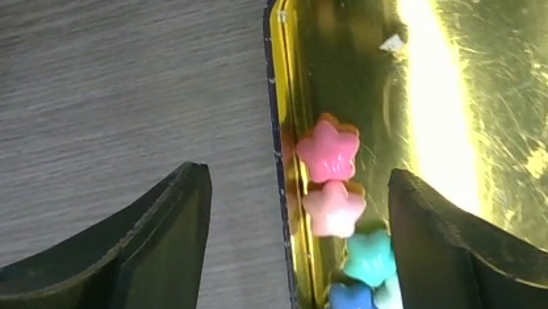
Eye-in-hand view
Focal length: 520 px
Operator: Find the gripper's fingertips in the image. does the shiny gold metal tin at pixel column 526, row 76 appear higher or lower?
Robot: higher
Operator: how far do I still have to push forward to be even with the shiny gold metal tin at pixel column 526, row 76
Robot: around 5.4 cm
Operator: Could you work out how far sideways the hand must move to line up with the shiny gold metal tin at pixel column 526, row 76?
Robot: right by 8.6 cm
